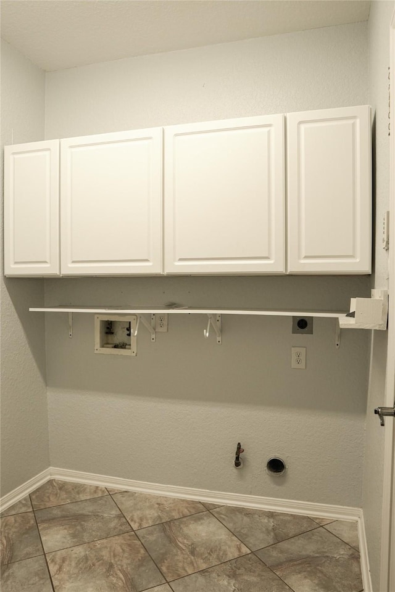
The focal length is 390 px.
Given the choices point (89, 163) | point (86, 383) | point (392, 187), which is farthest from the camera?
point (86, 383)

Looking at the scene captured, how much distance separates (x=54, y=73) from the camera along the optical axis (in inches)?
102

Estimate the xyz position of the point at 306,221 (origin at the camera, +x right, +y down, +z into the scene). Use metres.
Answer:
(0.50, -0.34, 1.81)

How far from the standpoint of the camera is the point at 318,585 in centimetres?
165

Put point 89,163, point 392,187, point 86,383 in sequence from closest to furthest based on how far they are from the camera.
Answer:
1. point 392,187
2. point 89,163
3. point 86,383

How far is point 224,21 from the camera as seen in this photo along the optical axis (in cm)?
209

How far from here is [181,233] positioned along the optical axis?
197cm

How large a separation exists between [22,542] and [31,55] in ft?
8.99

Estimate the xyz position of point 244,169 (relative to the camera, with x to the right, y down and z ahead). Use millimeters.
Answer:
(224, -609, 1888)

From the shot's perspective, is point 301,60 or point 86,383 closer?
point 301,60

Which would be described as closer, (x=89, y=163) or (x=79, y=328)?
(x=89, y=163)

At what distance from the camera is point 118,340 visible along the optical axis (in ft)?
8.26

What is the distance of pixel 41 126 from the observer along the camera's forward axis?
8.44ft

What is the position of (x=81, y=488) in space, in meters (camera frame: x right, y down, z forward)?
(-0.73, 1.21, 2.47)

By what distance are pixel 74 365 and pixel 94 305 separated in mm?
431

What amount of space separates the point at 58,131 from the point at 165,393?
1.82 m

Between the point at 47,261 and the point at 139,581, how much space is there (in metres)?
1.62

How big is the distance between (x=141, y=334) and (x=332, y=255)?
1245 mm

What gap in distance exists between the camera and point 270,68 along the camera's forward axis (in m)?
2.19

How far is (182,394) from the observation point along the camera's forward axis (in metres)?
2.36

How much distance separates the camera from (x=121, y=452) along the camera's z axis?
2.47 meters

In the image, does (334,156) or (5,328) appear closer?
(334,156)

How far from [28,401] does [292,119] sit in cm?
220
